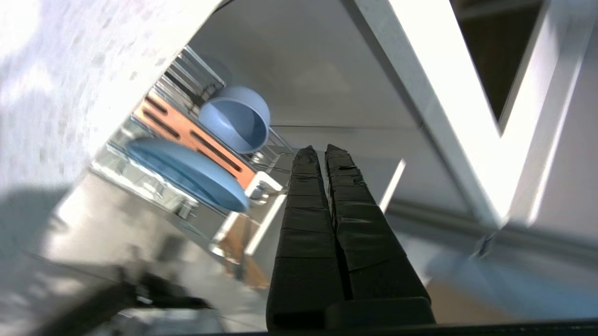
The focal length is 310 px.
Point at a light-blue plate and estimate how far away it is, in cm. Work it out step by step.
Pixel: (181, 164)
Opposite edges: (136, 139), (248, 205)
Size in pixels = √((248 - 136)² + (205 - 139)²) = 130 px
Actual size ≈ 16.4 cm
Distance from the camera = focal length × actual size / size in pixels = 310 × 16.4 / 130 = 39.1 cm
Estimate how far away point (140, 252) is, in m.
0.993
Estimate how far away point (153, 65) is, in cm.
17.1
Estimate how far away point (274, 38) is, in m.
0.454
